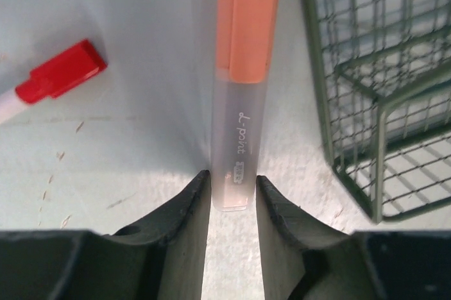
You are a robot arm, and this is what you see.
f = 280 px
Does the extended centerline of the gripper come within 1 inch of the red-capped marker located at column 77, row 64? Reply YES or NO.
NO
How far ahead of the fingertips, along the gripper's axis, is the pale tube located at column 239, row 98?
0.8 centimetres
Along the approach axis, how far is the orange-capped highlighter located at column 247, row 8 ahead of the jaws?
1.6 centimetres
